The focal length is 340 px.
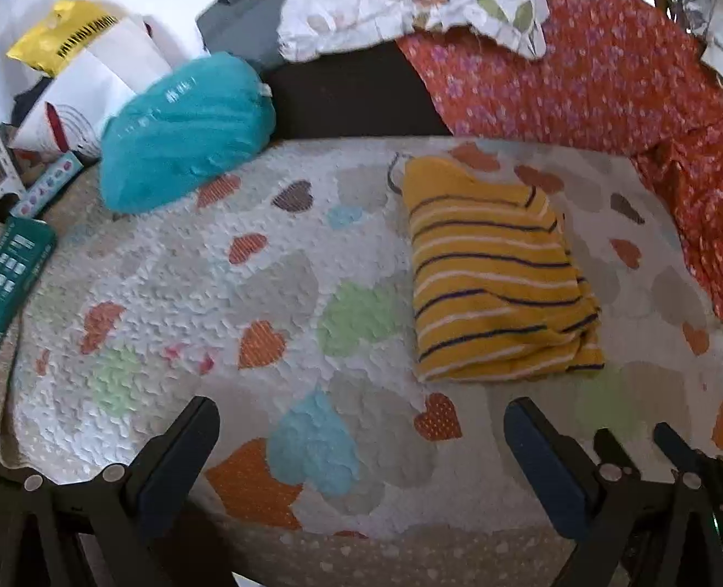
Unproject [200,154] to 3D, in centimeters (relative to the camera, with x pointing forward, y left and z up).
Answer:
(51.9, 28.7, 25.0)

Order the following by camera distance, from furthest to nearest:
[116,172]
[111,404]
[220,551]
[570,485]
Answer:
1. [116,172]
2. [111,404]
3. [220,551]
4. [570,485]

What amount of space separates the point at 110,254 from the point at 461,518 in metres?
0.647

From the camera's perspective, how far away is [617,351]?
0.996 ft

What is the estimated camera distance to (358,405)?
0.300 meters

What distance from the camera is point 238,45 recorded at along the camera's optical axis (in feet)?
1.783

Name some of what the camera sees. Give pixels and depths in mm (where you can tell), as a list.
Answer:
- green box (3, 289)
- heart-patterned quilt (266, 289): 407 mm

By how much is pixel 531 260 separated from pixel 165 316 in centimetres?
44.8

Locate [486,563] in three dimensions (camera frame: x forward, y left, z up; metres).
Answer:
(0.200, -0.104, -0.224)

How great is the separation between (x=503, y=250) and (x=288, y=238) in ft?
0.946

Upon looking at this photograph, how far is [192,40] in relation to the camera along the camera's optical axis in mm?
575

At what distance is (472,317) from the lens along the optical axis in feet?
0.960

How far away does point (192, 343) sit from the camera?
1.188 feet

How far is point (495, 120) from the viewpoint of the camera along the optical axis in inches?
22.55

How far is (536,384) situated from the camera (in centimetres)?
29.3

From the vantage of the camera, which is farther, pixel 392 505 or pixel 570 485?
pixel 392 505

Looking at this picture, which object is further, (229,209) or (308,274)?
(229,209)

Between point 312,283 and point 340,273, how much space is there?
36 mm
